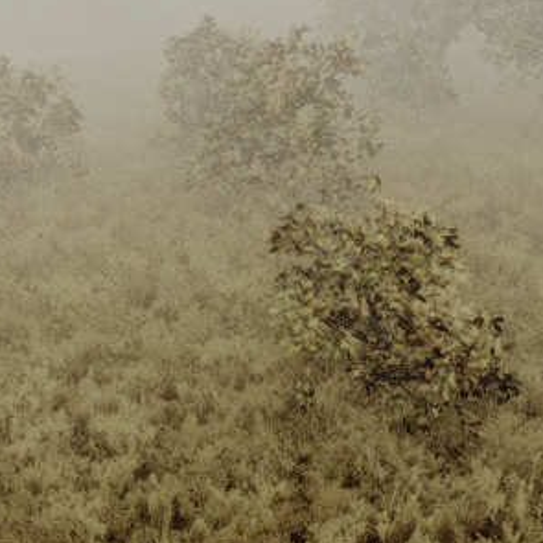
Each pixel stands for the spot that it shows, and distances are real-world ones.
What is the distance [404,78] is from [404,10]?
259 inches

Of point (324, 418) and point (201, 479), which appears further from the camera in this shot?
point (324, 418)

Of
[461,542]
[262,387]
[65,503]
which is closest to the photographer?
[65,503]

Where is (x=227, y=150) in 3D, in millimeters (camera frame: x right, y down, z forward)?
(-830, -2136, 10267)

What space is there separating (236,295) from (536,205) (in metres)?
5.72

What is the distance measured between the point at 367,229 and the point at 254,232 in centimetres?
391

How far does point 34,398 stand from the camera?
5.31m

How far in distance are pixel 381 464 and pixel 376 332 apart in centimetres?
122

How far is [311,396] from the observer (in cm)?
553

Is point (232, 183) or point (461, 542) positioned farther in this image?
point (232, 183)

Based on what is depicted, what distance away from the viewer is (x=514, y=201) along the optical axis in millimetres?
10542

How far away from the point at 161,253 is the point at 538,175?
739cm

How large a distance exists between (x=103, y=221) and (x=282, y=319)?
5.12 m

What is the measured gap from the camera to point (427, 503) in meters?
5.01

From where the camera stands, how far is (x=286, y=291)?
17.1ft

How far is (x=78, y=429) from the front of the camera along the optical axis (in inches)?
219

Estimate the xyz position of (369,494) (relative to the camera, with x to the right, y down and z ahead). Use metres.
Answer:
(0.72, 1.77, 4.99)

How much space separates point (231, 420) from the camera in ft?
17.1

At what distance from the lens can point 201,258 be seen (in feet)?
25.7

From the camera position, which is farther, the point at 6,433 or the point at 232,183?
the point at 232,183

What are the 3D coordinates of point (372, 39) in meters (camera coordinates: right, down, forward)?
(2.67, -6.52, 17.15)

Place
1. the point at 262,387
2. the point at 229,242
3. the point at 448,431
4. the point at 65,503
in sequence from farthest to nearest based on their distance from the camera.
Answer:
the point at 229,242 → the point at 448,431 → the point at 262,387 → the point at 65,503

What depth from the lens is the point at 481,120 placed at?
55.2 feet
